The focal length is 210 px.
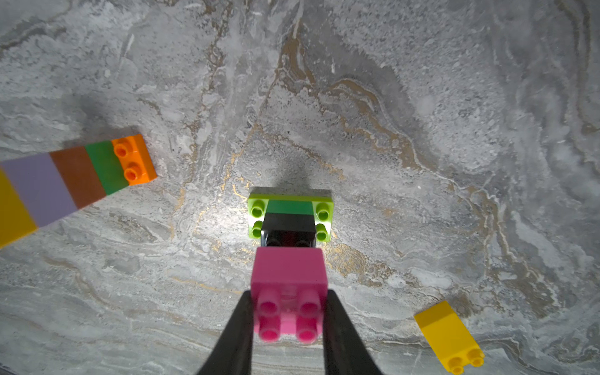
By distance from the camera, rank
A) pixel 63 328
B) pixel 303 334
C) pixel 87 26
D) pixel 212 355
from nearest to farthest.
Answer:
1. pixel 212 355
2. pixel 303 334
3. pixel 87 26
4. pixel 63 328

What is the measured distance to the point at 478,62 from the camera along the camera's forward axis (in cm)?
13.3

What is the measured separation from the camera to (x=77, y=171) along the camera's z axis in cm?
12.1

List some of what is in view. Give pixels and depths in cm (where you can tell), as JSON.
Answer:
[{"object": "black brick", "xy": [288, 225]}, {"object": "pink brick", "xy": [288, 271], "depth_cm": 8.6}]

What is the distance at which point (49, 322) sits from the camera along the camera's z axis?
212mm

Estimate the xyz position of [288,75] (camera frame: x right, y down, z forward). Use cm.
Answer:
(-0.2, -6.6, 13.8)

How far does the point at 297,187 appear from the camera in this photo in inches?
6.35

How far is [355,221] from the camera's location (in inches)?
6.64

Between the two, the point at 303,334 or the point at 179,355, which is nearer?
the point at 303,334

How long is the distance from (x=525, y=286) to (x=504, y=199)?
0.285 feet

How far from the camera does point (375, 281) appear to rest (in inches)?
7.32

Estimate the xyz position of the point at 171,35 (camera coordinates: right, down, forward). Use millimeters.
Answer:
(-76, -87, 133)

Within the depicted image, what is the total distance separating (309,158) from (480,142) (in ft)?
0.396

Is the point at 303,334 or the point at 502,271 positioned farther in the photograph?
the point at 502,271

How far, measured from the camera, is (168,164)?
0.521 ft

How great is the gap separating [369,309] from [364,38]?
0.677 feet

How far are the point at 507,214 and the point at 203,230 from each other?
242 mm

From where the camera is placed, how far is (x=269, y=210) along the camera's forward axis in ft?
0.459
